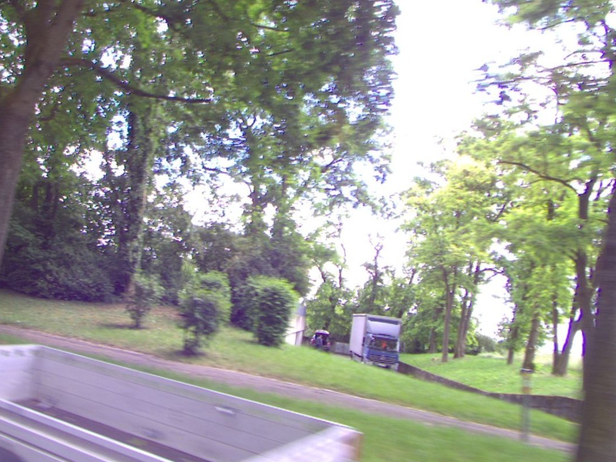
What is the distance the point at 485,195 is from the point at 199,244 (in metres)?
26.0

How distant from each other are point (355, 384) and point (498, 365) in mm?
26764

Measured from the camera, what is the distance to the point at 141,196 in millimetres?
19663

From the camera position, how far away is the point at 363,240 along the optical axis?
202 feet

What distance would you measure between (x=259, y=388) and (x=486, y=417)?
380 centimetres

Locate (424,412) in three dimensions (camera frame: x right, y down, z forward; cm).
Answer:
(192, 290, 956)

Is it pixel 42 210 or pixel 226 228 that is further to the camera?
pixel 226 228

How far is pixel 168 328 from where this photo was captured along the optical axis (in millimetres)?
16470

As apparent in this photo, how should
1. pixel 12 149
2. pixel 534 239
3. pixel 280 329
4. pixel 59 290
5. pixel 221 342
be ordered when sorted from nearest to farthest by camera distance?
pixel 12 149
pixel 221 342
pixel 280 329
pixel 59 290
pixel 534 239

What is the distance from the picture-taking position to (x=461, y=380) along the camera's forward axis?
3046 cm

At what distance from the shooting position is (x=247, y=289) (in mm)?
21700

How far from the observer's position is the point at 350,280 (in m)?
62.7

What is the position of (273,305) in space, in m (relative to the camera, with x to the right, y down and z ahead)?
(-1.04, 2.10, 16.69)

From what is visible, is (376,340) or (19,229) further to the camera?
(376,340)

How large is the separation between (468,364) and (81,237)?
25358 mm

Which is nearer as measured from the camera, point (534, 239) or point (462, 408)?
point (462, 408)

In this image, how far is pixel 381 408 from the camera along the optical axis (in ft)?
29.7

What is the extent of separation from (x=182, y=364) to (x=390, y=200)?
50.6 m

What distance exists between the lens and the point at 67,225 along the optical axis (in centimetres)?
2080

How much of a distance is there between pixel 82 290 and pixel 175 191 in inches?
244

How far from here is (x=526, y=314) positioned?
3777cm

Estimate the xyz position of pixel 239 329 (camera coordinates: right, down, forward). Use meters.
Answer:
(-2.41, 3.31, 19.57)

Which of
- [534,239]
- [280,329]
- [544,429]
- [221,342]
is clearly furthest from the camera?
[534,239]
